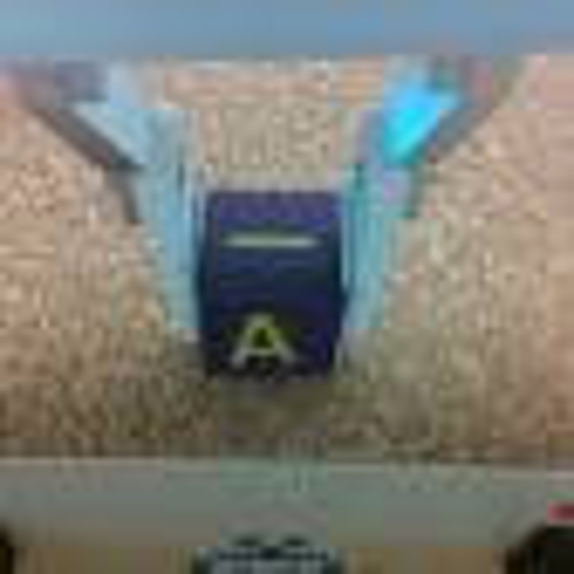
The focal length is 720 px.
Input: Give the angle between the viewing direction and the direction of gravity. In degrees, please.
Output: roughly 38°
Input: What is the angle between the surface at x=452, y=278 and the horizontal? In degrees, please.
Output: roughly 0°
